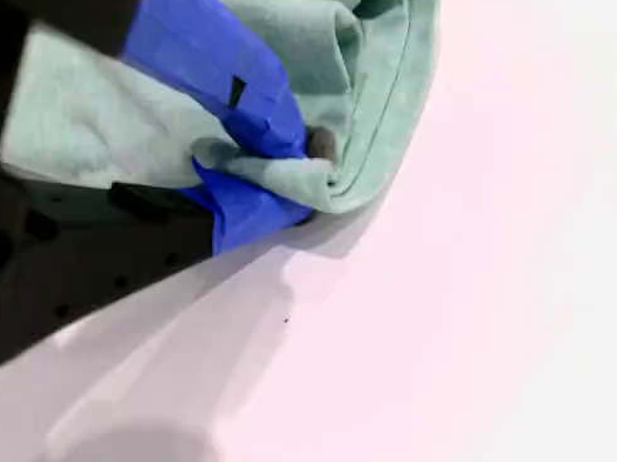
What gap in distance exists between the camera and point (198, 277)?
161mm

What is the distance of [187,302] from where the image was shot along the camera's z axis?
0.16m

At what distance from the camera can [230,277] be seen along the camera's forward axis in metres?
0.16

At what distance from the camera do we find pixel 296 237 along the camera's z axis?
0.16 metres
